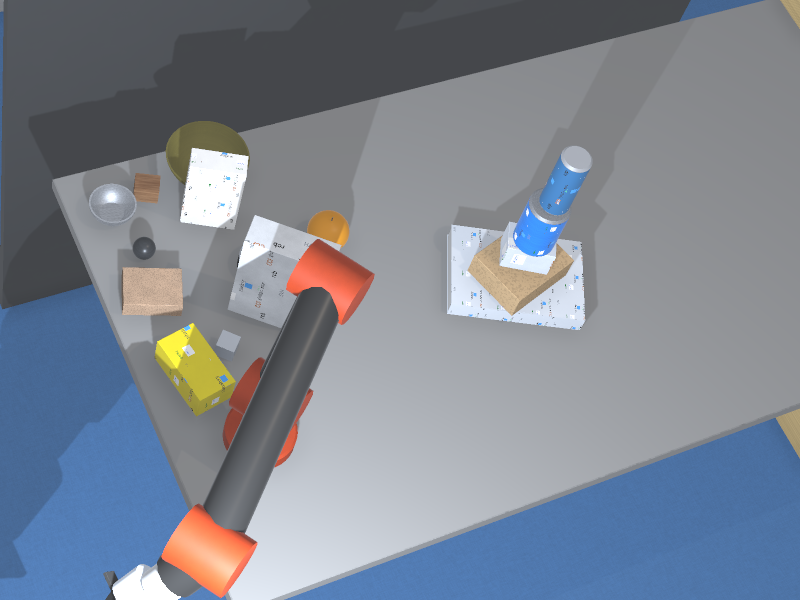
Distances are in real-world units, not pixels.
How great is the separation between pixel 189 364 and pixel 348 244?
0.411m

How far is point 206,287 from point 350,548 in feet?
1.724

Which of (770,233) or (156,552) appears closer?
(770,233)

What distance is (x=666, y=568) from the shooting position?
12.143ft

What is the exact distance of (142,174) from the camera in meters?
2.921

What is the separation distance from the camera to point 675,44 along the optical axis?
3.399 m

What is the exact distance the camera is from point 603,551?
369.0 cm

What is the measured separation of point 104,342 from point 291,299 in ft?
3.372

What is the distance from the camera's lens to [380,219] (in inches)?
119.21

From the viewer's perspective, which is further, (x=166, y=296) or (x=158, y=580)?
(x=166, y=296)

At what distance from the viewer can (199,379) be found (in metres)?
2.722

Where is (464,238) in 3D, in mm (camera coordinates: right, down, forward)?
(115, -110, 3003)

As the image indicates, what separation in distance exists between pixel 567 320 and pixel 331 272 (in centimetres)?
64.2

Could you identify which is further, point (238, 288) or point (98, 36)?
point (98, 36)

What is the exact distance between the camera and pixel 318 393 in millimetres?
2821

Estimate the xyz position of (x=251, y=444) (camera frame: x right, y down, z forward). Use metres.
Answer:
(-0.209, 0.204, 2.364)

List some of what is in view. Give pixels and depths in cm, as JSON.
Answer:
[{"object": "bowl", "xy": [112, 204], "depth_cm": 292.1}, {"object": "can", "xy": [538, 228], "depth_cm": 280.4}]

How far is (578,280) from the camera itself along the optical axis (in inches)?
118.45
